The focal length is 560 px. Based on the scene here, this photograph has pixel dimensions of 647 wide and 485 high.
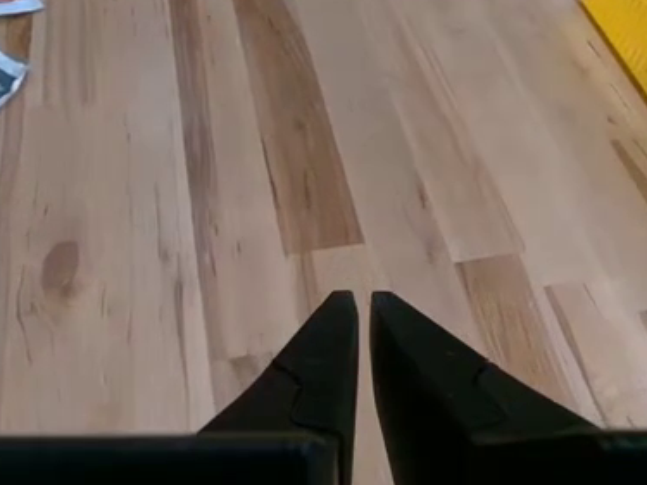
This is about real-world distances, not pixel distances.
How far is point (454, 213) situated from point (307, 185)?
0.084 metres

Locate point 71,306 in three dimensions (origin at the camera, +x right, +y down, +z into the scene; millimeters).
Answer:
(-118, 30, 261)

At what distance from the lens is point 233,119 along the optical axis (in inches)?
12.95

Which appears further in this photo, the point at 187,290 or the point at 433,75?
the point at 433,75

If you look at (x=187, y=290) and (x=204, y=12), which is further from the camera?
(x=204, y=12)

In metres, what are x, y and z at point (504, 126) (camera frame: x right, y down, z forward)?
(0.115, -0.074, 0.353)

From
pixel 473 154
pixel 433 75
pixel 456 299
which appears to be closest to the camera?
pixel 456 299

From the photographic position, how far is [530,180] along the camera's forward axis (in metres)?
0.333

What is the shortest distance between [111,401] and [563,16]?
15.96 inches

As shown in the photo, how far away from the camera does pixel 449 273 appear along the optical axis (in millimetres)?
295

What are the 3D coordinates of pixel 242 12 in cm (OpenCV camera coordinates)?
(-5.6, -15.9, 37.7)

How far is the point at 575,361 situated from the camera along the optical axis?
10.93 inches

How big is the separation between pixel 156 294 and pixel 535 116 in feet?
0.852

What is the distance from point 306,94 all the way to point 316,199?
8.0cm

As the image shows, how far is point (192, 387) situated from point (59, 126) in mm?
171

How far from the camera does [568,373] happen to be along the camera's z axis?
0.274 m

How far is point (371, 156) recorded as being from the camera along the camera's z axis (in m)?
0.328

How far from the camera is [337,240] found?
0.972 ft

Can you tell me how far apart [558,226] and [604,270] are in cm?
3.3

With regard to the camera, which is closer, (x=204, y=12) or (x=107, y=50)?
(x=107, y=50)

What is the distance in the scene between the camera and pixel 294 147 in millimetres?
324

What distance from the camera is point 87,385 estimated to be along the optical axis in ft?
0.802

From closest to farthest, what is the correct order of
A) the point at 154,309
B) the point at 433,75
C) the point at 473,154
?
the point at 154,309 → the point at 473,154 → the point at 433,75
